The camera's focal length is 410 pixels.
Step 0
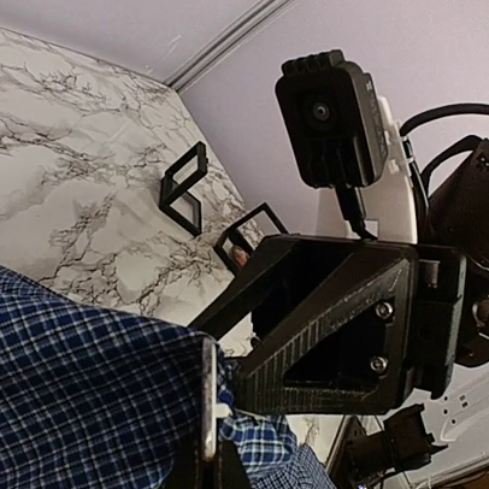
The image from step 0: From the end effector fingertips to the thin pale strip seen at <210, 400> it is 1.8 cm.
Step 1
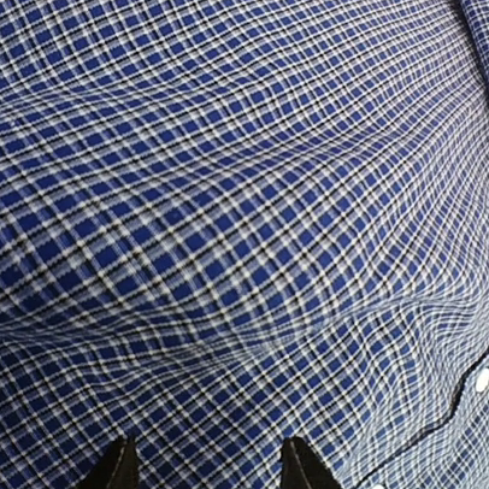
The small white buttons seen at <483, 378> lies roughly 15.3 cm from the fingertips.
